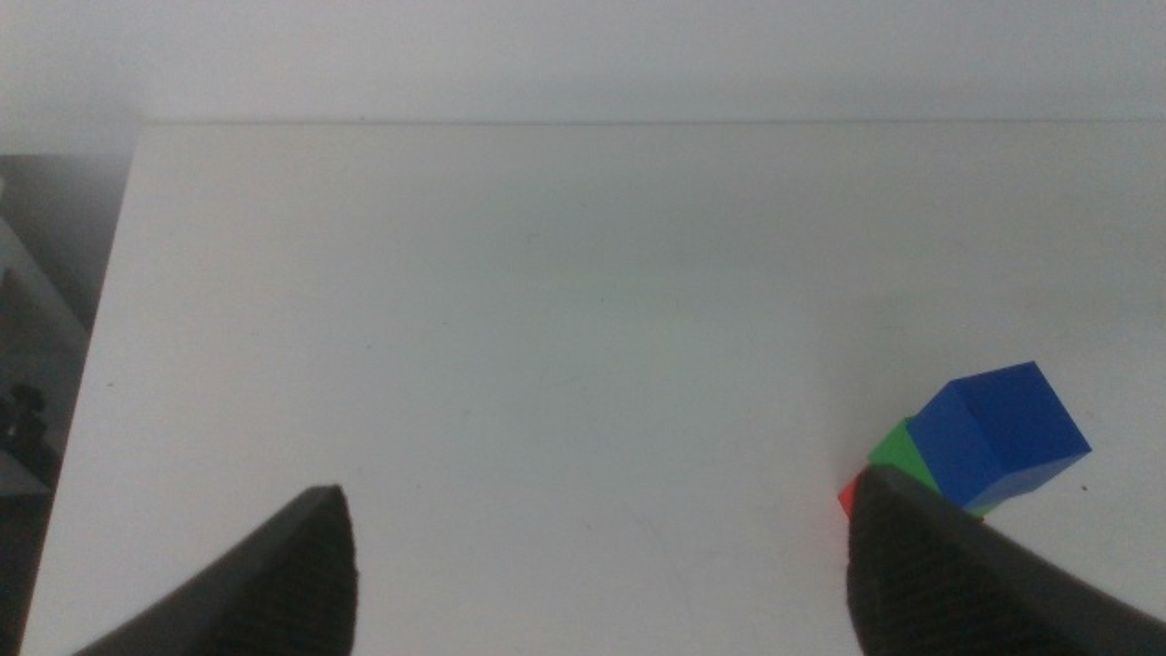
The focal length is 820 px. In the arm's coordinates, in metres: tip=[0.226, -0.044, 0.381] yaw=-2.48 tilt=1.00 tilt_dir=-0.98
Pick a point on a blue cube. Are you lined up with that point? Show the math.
Blue cube: at (997, 436)
Going straight down, the gripper lands: below the image
Gap right in the image ~ 0.204 m
Gap up in the image ~ 0.129 m
Image right, in the arm's axes = (cos(yaw), sin(yaw)) = (cos(-2.48), sin(-2.48)) = (-0.789, -0.614)
Image up, in the arm's axes = (-sin(yaw), cos(yaw)) = (0.614, -0.789)
Move = gap right * image right + gap up * image up = 0.204 * (-0.789, -0.614) + 0.129 * (0.614, -0.789) = (-0.082, -0.227) m
Goal = tip + move = (0.226, -0.044) + (-0.082, -0.227) = (0.144, -0.271) m
Length of the move = sqrt((-0.082)**2 + (-0.227)**2) = 0.241 m
Lined up (within 0.02 m)? 0.241 >= 0.02, so no
